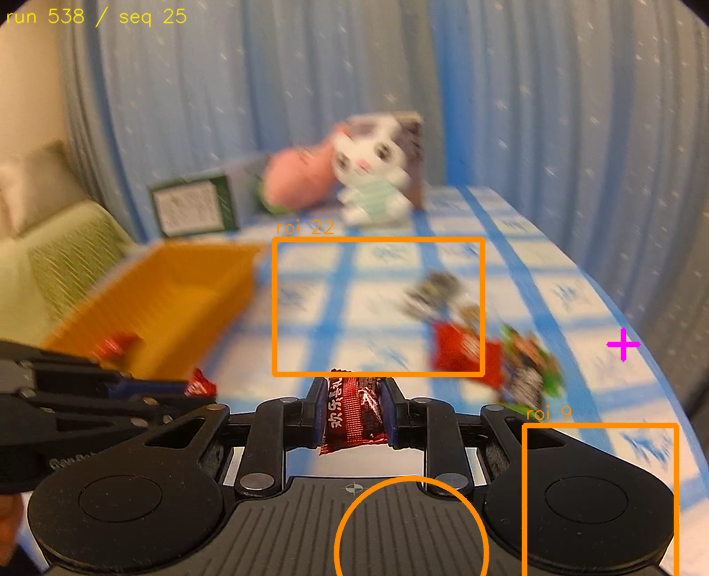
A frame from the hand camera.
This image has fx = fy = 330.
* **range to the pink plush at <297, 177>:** 608mm.
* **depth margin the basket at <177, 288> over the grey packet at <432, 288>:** 96mm.
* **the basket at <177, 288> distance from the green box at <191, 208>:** 230mm.
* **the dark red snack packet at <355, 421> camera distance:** 124mm.
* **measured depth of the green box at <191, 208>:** 597mm.
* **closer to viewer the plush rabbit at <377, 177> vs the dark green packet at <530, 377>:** The dark green packet.
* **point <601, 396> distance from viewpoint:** 228mm.
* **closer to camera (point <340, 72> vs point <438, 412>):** Point <438, 412>.
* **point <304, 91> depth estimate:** 751mm.
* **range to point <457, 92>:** 656mm.
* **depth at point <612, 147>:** 530mm.
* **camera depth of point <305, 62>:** 697mm.
